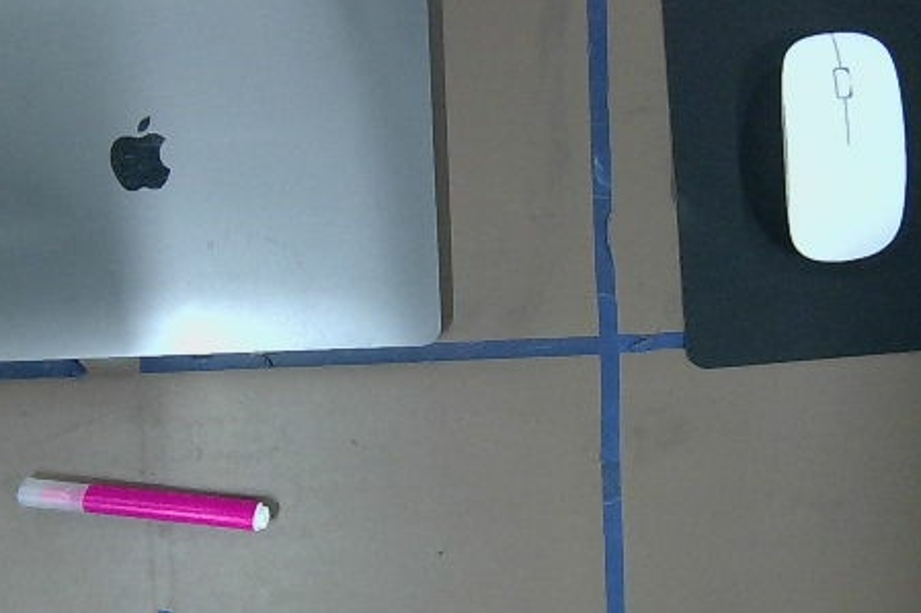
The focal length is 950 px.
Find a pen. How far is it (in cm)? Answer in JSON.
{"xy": [66, 497], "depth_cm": 50.0}
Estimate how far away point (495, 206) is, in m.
0.49
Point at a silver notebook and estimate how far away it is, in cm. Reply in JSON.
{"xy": [152, 144], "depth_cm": 48.2}
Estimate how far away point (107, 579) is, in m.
0.51
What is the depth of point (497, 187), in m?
0.49
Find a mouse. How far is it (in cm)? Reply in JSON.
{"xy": [842, 93], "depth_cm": 45.8}
